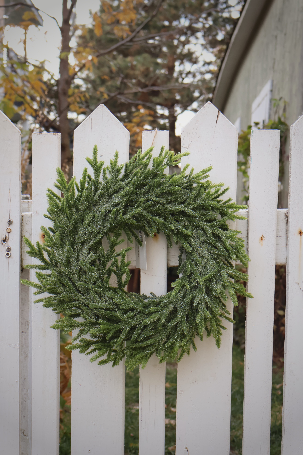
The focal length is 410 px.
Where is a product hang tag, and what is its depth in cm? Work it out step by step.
Location: (141, 251)
Opposite edges: (140, 230), (142, 270)
Size in pixels = √((142 - 140)² + (270 - 230)²) = 40 px
Real size ≈ 9.6 cm
Depth = focal length · real size / size in pixels = 410 · 9.6 / 40 = 98.4 cm
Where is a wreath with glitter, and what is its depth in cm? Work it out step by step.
Location: (96, 262)
Opposite edges: (87, 353), (187, 153)
Size in pixels = √((187 - 87)² + (353 - 153)²) = 224 px
Real size ≈ 52.6 cm
Depth = focal length · real size / size in pixels = 410 · 52.6 / 224 = 96.3 cm
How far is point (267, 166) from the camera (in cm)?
102.8
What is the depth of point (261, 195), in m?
1.030
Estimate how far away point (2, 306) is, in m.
1.055
